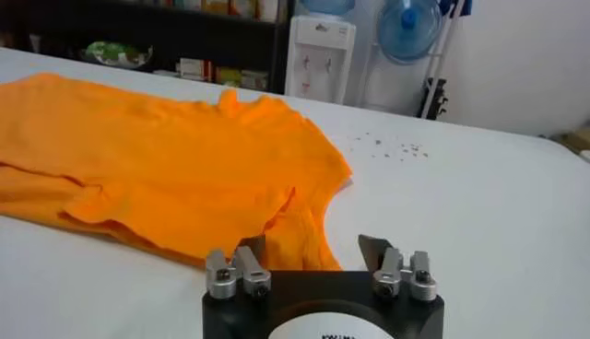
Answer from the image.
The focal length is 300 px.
nearer the camera, the spot at (x=185, y=258) or the spot at (x=538, y=185): The spot at (x=185, y=258).
measured depth of the spot at (x=418, y=181): 36.2 centimeters.
true distance the spot at (x=532, y=67) to the spot at (x=418, y=181): 181.1 centimeters.
the spot at (x=307, y=70) ↔ the spot at (x=6, y=183) distance: 132.9 centimeters.
depth of the spot at (x=6, y=183): 26.4 centimeters.
